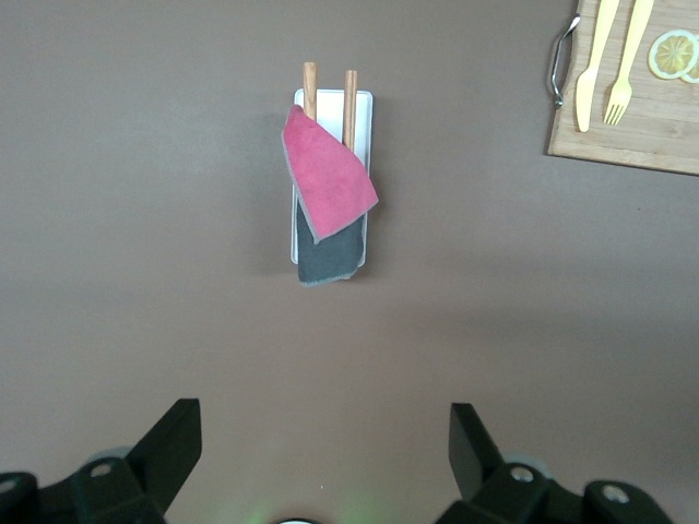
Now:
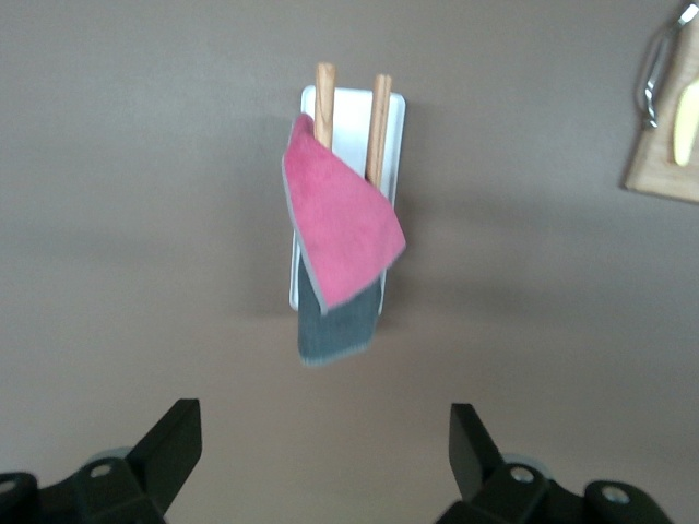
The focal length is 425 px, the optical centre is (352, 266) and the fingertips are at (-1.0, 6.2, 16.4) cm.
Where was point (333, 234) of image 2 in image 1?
[320, 182]
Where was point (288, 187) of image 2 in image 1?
[287, 150]
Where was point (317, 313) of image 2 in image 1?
[311, 244]
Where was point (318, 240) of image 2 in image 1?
[309, 186]
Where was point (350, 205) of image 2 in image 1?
[331, 161]
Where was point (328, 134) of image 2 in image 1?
[313, 111]
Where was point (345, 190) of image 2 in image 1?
[328, 150]
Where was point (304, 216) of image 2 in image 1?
[298, 169]
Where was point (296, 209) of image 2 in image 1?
[293, 164]
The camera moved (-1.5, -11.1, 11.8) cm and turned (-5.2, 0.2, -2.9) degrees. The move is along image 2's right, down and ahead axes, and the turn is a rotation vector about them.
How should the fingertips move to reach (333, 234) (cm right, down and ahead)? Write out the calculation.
Same point in image 1: (320, 182)
Lens distortion: small
With the camera's turn undone = (320, 182) rotated by (5.2, -0.2, 2.9) degrees = (323, 139)
Disparity in y = 139 − 234 = -95 px
Pixels from centre = 139 − 266 = -127 px
Depth = (focal length × move down − pixels from centre × move ahead) ÷ disparity = (425 × (-11.1) − (-127) × 11.8) ÷ (-95) = (-4717.5 − (-1498.6)) ÷ (-95) = -3218.9 ÷ (-95) = 33.9 cm
Right of the camera = (x − centre x) × depth ÷ focal length = (333 − 352) × 33.9 ÷ 425 = -1.5 cm
Down from the camera = (y − centre y) × depth ÷ focal length = (234 − 266) × 33.9 ÷ 425 = -2.6 cm
From the fingertips = (right, down, depth) − fingertips = (-1.5, -2.6, 33.9) − (-1.0, 6.2, 16.4) = (-0.5, -8.8, 17.5) cm
Between the fingers? no
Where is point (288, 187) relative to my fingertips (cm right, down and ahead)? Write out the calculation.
Same point in image 1: (287, 150)
Lens distortion: small
With the camera's turn undone = (287, 150) rotated by (5.2, -0.2, 2.9) degrees = (291, 104)
Disparity in y = 104 − 187 = -83 px
Pixels from centre = 104 − 266 = -162 px
Depth = (focal length × move down − pixels from centre × move ahead) ÷ disparity = (425 × (-11.1) − (-162) × 11.8) ÷ (-83) = (-4717.5 − (-1911.6)) ÷ (-83) = -2805.9 ÷ (-83) = 33.8 cm
Right of the camera = (x − centre x) × depth ÷ focal length = (288 − 352) × 33.8 ÷ 425 = -5.1 cm
Down from the camera = (y − centre y) × depth ÷ focal length = (187 − 266) × 33.8 ÷ 425 = -6.3 cm
From the fingertips = (right, down, depth) − fingertips = (-5.1, -6.3, 33.8) − (-1.0, 6.2, 16.4) = (-4.1, -12.5, 17.4) cm
Between the fingers? no
